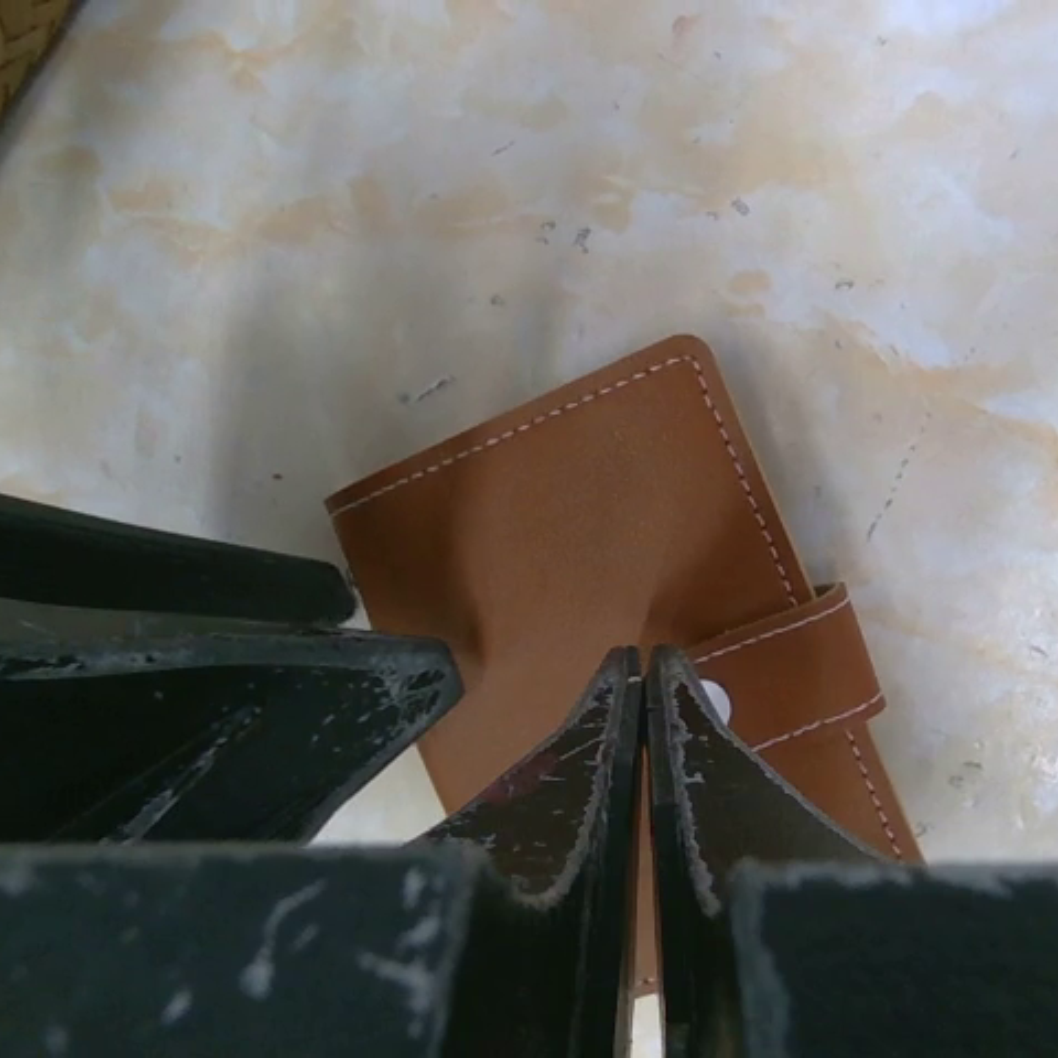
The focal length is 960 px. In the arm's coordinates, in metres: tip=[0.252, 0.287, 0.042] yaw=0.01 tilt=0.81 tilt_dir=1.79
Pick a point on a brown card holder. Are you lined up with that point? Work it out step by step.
Brown card holder: pixel (571, 534)
Spot straight below the gripper: (682, 634)
Offset right in the picture ≈ -0.016 m
Offset up in the picture ≈ 0.019 m
Picture right, in the arm's axes = (cos(yaw), sin(yaw)) = (cos(0.01), sin(0.01)) = (1.000, 0.010)
Picture up, in the arm's axes = (-sin(yaw), cos(yaw)) = (-0.010, 1.000)
Move = offset right × picture right + offset up × picture up = -0.016 × (1.000, 0.010) + 0.019 × (-0.010, 1.000) = (-0.016, 0.019) m
New position = tip + move = (0.252, 0.287) + (-0.016, 0.019) = (0.236, 0.306) m
Length of the move = √((-0.016)² + 0.019²) = 0.025 m
Lined up (within 0.02 m)? 0.025 ≥ 0.02, so no
